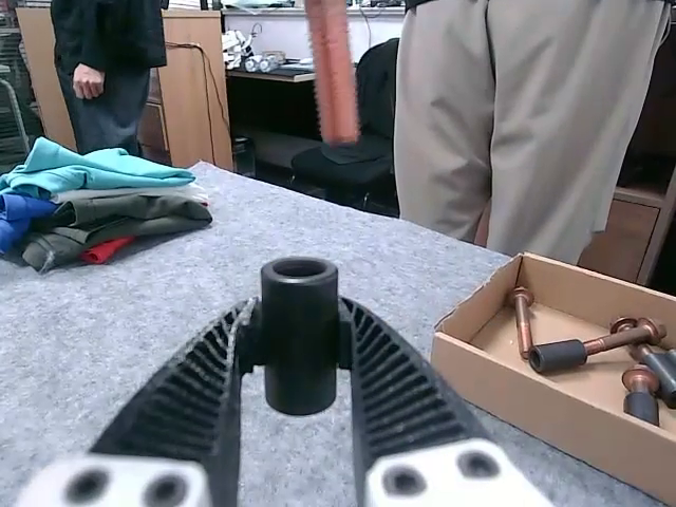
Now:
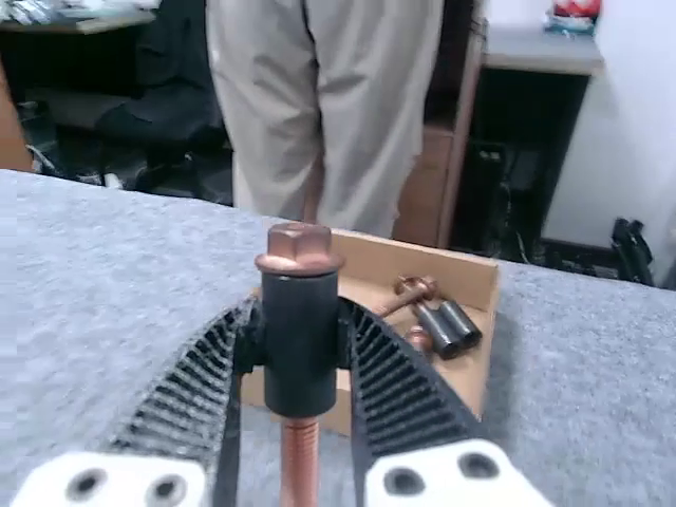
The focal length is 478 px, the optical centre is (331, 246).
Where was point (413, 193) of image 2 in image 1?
[602, 262]
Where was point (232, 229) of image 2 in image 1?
[432, 248]
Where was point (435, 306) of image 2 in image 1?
[661, 351]
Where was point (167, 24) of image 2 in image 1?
[368, 77]
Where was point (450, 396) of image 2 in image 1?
on the gripper
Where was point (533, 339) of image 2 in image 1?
out of view
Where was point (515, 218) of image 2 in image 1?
out of view
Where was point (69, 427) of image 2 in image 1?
hidden
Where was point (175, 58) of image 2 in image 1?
[369, 110]
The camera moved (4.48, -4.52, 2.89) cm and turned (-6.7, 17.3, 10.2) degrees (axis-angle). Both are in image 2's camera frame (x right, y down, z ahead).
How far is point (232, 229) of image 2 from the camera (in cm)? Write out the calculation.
In image 1: (432, 248)
Lens distortion: small
With the camera's turn undone = (432, 248) rotated by (6.7, -17.3, -10.2) degrees = (281, 187)
Shift in x = 281 - 232 = 49 px
Pixels from centre = 281 - 331 = -50 px
Depth = (focal length × move right - pixels from centre × move ahead) / shift = (478 × 4.48 - (-50) × 2.89) / 49 = (2141.44 - (-144.5)) / 49 = 2285.94 / 49 = 46.7 cm
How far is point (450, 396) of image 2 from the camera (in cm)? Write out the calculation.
In image 1: it moves with the camera, so can't triangulate
Depth by eye ≈ 9.4 cm
